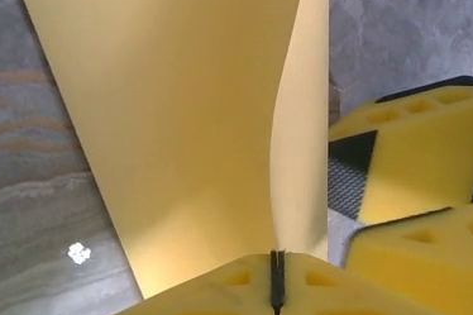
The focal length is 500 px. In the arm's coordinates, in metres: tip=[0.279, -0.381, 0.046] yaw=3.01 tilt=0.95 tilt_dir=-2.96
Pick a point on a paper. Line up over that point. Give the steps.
Paper: at (175, 46)
Going straight down, the gripper lands at: (167, 237)
Offset right in the image ≈ 0.005 m
Offset up in the image ≈ 0.042 m
Image right, in the arm's axes = (cos(yaw), sin(yaw)) = (cos(3.01), sin(3.01)) = (-0.991, 0.131)
Image up, in the arm's axes = (-sin(yaw), cos(yaw)) = (-0.131, -0.991)
Move = offset right × image right + offset up × image up = 0.005 × (-0.991, 0.131) + 0.042 × (-0.131, -0.991) = (-0.010, -0.041) m
Target = tip + move = (0.279, -0.381) + (-0.010, -0.041) = (0.269, -0.422) m
Distance to move = √((-0.010)² + (-0.041)²) = 0.042 m
Lined up before moving (within 0.02 m)? 0.042 ≥ 0.02, so no
